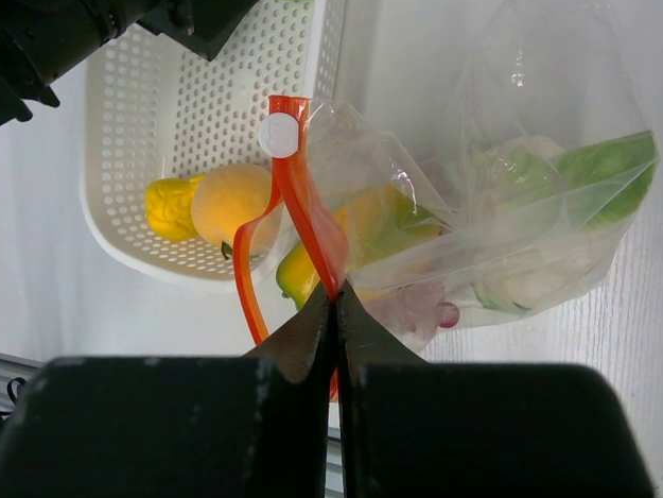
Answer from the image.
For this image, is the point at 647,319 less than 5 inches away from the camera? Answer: no
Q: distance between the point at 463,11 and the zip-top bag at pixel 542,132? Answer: 11.4 centimeters
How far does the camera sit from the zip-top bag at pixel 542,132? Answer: 31.0 centimeters
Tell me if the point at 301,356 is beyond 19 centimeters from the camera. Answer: no
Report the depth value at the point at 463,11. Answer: 32.2 centimeters
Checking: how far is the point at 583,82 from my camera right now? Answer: 29.6 centimeters
